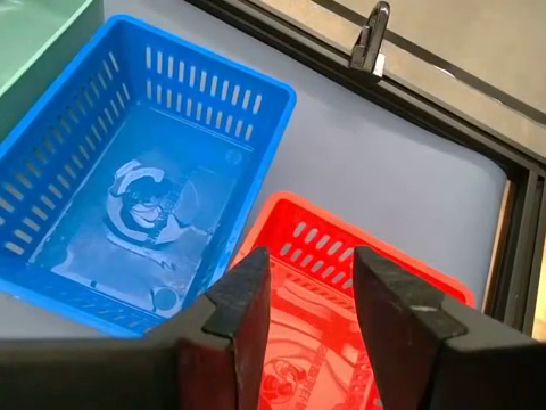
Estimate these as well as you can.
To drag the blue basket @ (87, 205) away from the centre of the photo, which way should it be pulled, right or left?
left

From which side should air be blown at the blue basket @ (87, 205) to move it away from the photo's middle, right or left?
right

